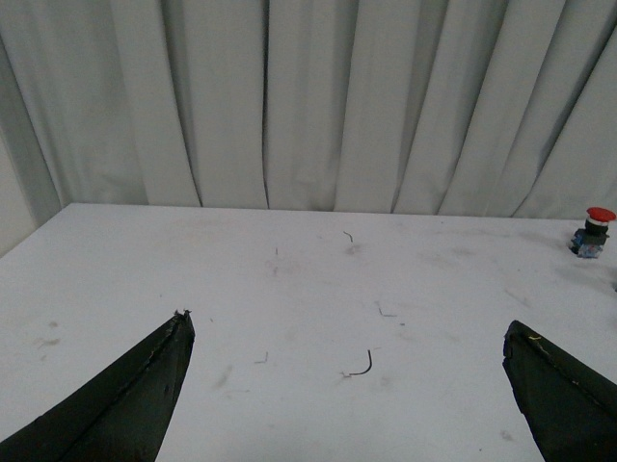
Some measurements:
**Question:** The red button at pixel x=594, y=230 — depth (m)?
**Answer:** Approx. 0.583 m.

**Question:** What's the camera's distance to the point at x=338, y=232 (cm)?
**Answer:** Approx. 64.1 cm.

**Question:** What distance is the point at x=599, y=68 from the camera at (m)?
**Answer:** Approx. 0.534 m.

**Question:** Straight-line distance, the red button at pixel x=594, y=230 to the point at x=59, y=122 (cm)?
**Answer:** Approx. 84.5 cm.

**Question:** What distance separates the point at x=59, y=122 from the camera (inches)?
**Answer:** Approx. 23.4 in.

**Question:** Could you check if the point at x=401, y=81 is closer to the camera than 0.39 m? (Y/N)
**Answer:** N.

